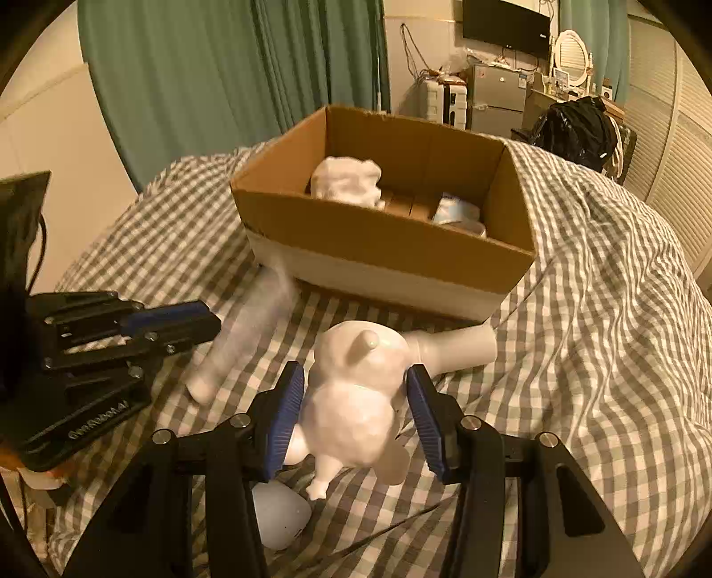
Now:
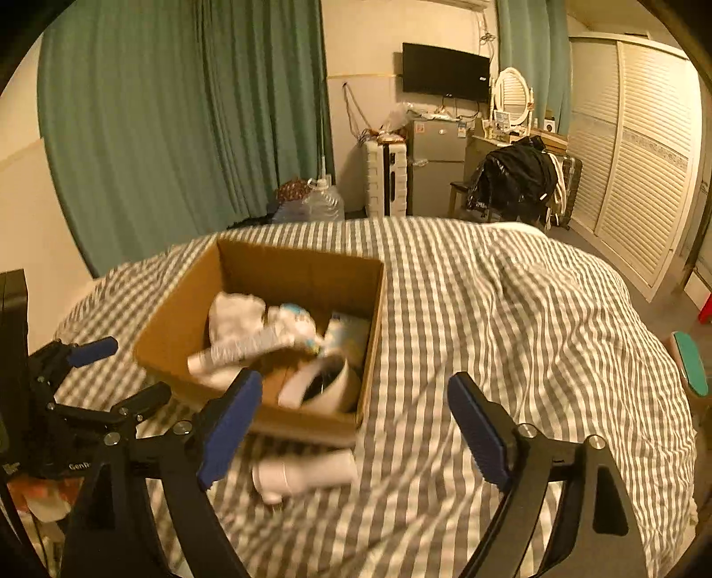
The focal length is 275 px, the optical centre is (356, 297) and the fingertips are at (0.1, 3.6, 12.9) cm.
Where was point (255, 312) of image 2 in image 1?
[372, 175]
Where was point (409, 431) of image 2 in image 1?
[538, 311]
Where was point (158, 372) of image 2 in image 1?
[272, 204]
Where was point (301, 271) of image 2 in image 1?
[419, 145]
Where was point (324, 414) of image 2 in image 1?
[498, 244]
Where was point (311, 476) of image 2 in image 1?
[447, 353]
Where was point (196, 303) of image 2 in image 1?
[302, 162]
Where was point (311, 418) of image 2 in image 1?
[483, 246]
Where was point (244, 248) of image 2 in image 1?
[358, 115]
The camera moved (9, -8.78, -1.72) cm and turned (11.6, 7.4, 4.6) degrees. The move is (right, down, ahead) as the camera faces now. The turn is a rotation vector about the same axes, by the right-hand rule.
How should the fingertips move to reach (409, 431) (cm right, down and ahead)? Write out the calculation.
Same point in image 1: (538, 311)
Lens distortion: too large to triangulate
Depth by eye ≈ 24.5 cm
Right of the camera ≈ 5.3 cm
Down from the camera ≈ 13.3 cm
Offset = (right, down, depth) - fingertips = (5.3, 13.3, 24.5) - (0.1, 3.6, 12.9) = (5.2, 9.7, 11.6) cm
Between the fingers? no
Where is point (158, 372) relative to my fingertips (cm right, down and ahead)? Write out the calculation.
Same point in image 1: (272, 204)
Lens distortion: too large to triangulate
Depth by eye ≈ 18.8 cm
Right of the camera ≈ -17.4 cm
Down from the camera ≈ 6.6 cm
Offset = (right, down, depth) - fingertips = (-17.4, 6.6, 18.8) - (0.1, 3.6, 12.9) = (-17.5, 3.0, 5.9) cm
Between the fingers? no
